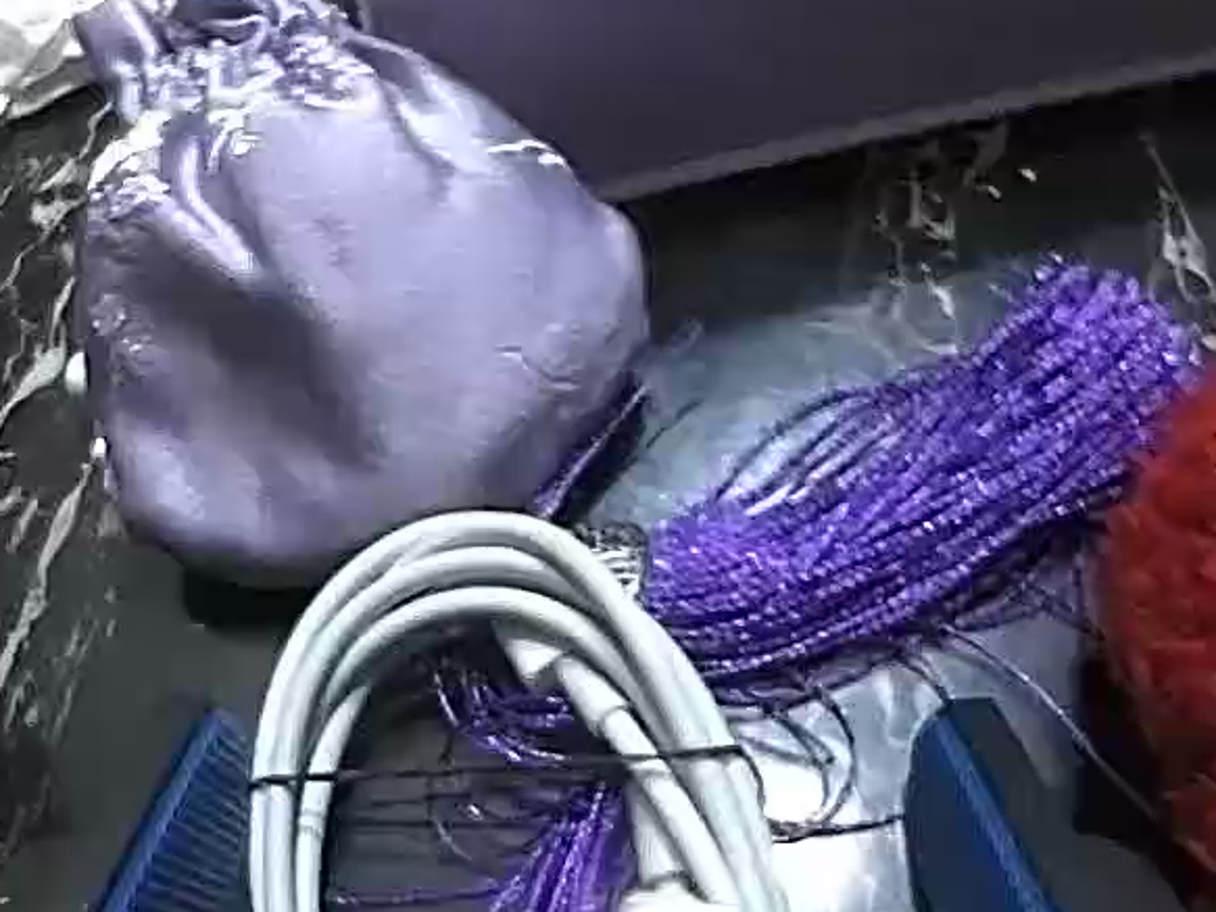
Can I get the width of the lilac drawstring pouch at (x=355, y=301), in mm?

61 millimetres

